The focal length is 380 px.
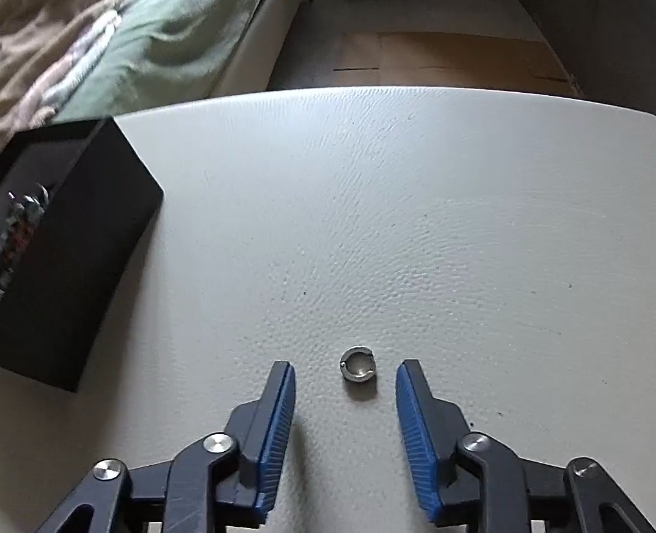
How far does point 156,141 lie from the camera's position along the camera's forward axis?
213mm

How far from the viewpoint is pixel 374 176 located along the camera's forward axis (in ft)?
0.560

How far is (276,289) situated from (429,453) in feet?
0.308

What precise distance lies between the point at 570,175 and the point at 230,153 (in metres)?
0.177

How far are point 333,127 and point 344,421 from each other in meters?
0.144

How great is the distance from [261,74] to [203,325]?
73.5 cm

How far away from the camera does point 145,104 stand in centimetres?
36.9

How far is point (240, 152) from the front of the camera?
193 mm

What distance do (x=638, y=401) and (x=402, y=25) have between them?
1256 millimetres

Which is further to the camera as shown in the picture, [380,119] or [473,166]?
[380,119]

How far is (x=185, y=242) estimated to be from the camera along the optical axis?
0.561 ft

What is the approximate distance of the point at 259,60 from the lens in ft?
2.337

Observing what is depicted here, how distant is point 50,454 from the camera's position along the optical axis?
0.128 meters

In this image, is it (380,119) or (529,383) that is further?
(380,119)

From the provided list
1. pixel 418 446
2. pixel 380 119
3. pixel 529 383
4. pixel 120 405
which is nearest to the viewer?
pixel 418 446

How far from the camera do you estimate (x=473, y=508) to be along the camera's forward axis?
63 mm

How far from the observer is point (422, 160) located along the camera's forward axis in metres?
0.171

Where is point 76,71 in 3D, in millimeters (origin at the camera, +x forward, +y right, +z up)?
(314, -287, 223)

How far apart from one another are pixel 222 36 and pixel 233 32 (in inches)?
1.80

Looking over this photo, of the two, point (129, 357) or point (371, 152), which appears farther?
point (371, 152)

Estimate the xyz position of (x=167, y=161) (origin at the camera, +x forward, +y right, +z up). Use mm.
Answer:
(202, -95, 62)

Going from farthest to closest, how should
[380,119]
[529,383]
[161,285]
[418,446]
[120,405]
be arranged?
[380,119], [161,285], [120,405], [529,383], [418,446]

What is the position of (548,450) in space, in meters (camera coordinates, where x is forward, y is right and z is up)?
(0.103, 0.077, -0.064)
